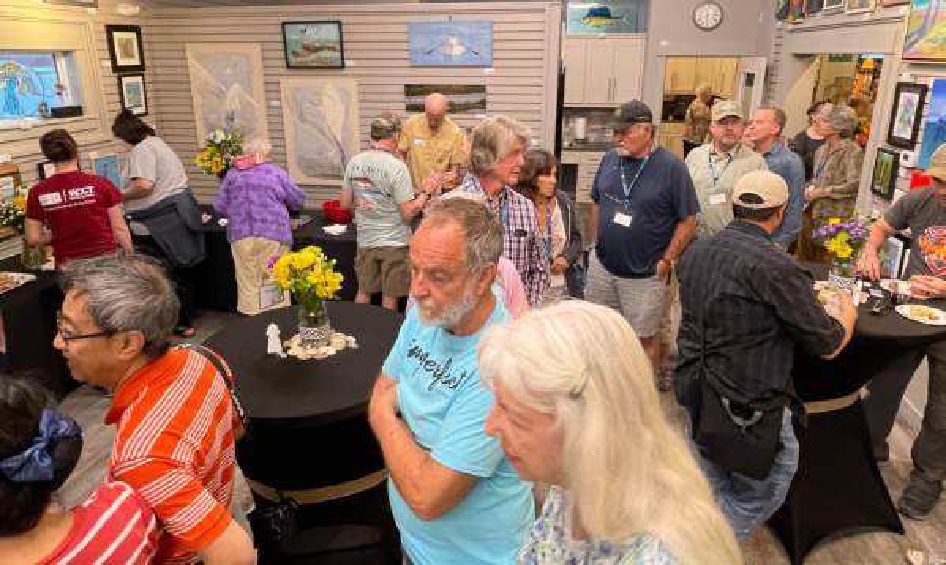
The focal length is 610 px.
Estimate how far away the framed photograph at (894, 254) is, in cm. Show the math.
Endpoints: (894, 235), (894, 278)
Physical span ≈ 31.0 cm
Span in pixels = 278 − 235 = 43 px
Depth = focal length × physical span ÷ span in pixels = 610 × 31.0 ÷ 43 = 439.8 cm
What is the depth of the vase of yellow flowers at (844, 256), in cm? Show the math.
Endpoints: (841, 217), (841, 286)
Physical span ≈ 35.6 cm
Span in pixels = 286 − 217 = 69 px
Depth = focal length × physical span ÷ span in pixels = 610 × 35.6 ÷ 69 = 314.7 cm
